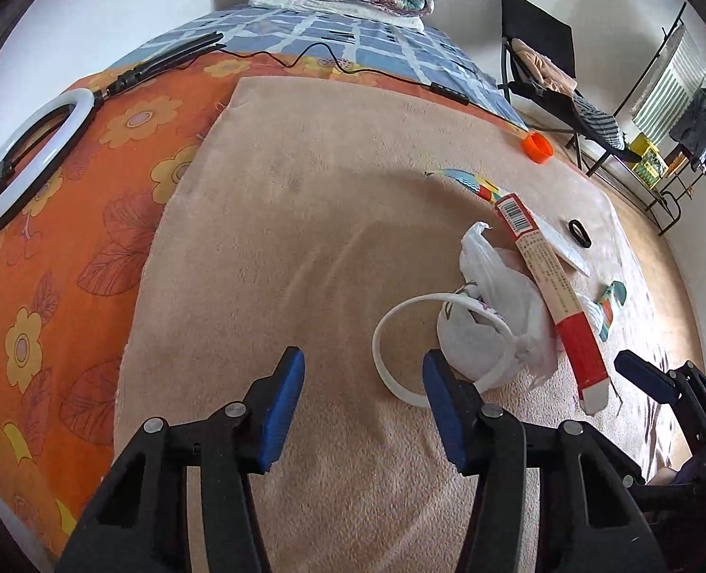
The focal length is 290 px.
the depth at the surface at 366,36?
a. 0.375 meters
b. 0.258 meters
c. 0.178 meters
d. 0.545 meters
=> d.
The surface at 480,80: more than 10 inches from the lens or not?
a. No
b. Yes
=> b.
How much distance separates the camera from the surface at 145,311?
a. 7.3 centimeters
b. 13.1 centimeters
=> b.
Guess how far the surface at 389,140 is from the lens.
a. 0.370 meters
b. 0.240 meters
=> b.
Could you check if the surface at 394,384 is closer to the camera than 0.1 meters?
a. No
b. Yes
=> a.
